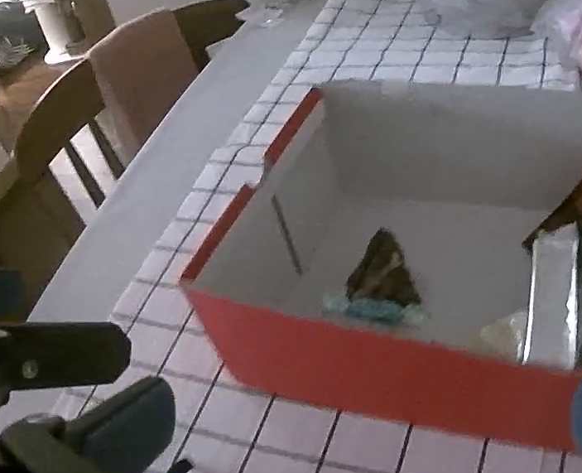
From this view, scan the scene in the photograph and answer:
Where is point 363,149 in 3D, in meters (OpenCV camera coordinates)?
(0.057, -0.069, 0.487)

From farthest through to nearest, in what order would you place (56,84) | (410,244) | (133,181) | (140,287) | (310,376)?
1. (56,84)
2. (133,181)
3. (140,287)
4. (410,244)
5. (310,376)

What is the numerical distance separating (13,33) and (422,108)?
341.7 cm

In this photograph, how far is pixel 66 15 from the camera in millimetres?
2966

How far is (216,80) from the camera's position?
75.5cm

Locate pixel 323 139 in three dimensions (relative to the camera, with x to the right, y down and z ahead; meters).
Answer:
(0.025, -0.076, 0.480)

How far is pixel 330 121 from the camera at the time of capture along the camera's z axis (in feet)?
1.578

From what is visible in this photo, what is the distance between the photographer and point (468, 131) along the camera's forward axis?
43.5 centimetres

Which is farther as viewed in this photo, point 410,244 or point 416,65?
point 416,65

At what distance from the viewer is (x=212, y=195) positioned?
577 mm

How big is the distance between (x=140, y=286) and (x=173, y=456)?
170 millimetres

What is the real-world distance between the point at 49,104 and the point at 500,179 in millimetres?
633

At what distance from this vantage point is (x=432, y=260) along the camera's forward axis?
450 millimetres

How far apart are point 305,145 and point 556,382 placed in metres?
0.260

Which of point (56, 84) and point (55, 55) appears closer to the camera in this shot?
point (56, 84)

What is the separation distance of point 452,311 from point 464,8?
42.6 cm

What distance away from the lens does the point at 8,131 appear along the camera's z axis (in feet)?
7.536

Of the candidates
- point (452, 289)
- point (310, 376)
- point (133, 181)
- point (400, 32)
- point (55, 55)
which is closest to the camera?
point (310, 376)

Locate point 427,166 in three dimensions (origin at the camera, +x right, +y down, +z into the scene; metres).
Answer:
(0.106, -0.055, 0.473)

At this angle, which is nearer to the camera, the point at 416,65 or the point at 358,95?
the point at 358,95

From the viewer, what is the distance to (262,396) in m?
0.404

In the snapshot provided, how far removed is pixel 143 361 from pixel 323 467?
0.169 meters

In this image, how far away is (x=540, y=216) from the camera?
44.8 centimetres
